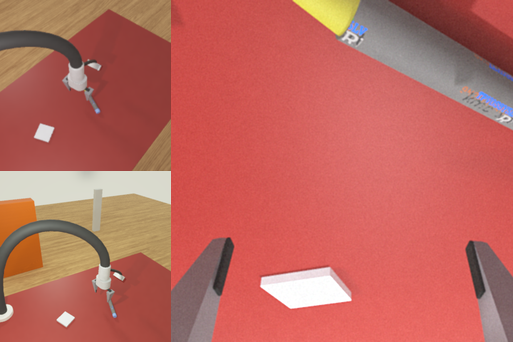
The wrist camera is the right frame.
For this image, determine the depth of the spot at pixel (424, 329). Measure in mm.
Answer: about 428 millimeters
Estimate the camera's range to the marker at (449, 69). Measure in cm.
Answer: about 11.4 centimeters
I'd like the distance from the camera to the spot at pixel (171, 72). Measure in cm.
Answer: about 13.4 centimeters
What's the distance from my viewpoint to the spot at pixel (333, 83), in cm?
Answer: about 13.8 centimeters
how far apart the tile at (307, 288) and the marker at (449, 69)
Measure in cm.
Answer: about 22.7 centimeters
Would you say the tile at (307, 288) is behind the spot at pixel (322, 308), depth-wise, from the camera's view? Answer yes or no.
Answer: no
